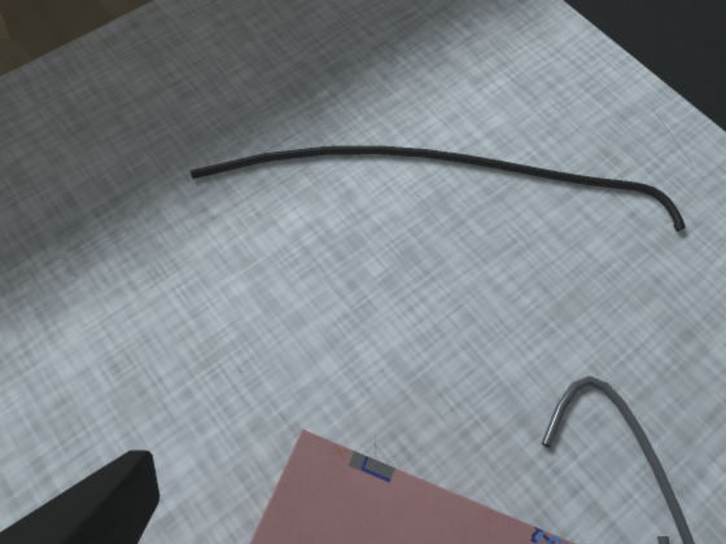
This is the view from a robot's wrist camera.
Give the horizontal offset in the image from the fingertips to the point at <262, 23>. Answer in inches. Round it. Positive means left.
+4
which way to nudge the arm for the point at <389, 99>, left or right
left
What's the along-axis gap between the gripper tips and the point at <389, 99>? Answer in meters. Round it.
0.26
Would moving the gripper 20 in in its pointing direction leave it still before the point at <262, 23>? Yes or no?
no
